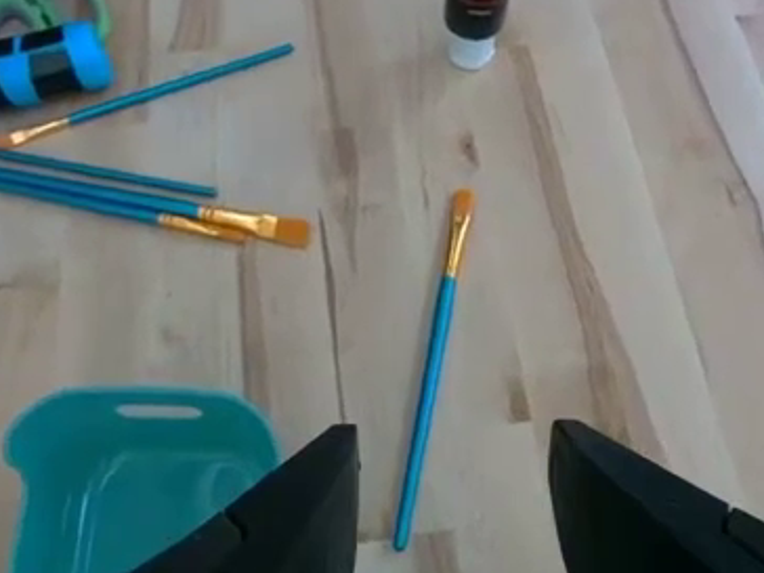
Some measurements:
teleop check: sideways distance from claw to the blue paint tube @ (13,72) (inches)? Answer in JSON. Positive means right. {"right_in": -8.4}
How far is it from the fingertips to the blue-handled brush @ (460,210) (inches)? Answer in JSON. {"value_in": 10.4}
In the gripper's frame of reference, is the blue paint tube @ (13,72) up or down from the jaws' axis, and how much (inches)? Answer in JSON. Positive means down. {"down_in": -2.5}
How far ahead of the fingertips, along the approach axis, is the blue paint tube @ (13,72) (inches)? Answer in JSON. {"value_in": 11.0}
